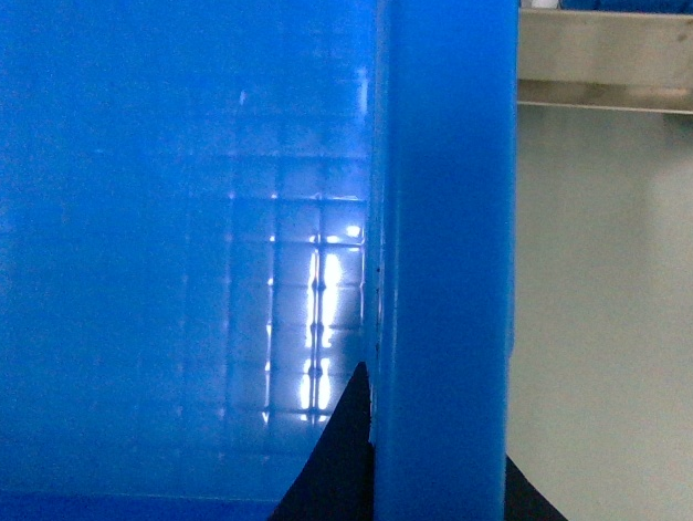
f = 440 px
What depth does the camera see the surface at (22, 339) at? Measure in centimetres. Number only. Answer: 22.4
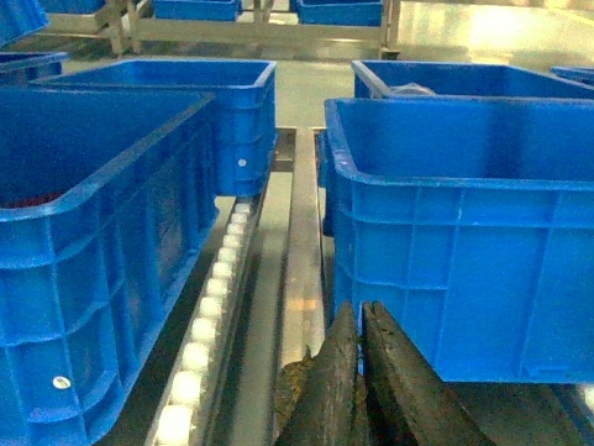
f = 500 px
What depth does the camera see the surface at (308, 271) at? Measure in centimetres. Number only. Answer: 51.9
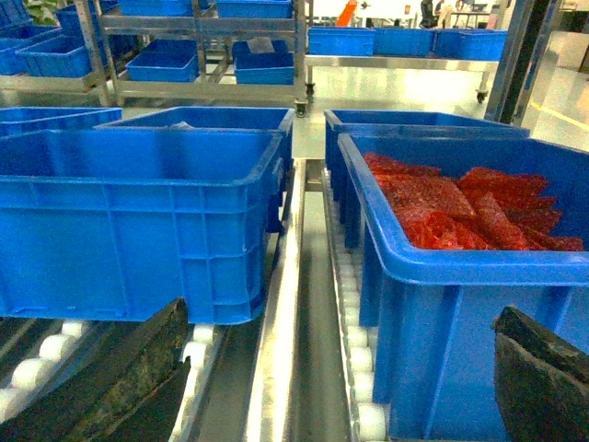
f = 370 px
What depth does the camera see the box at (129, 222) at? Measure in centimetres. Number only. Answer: 35.3
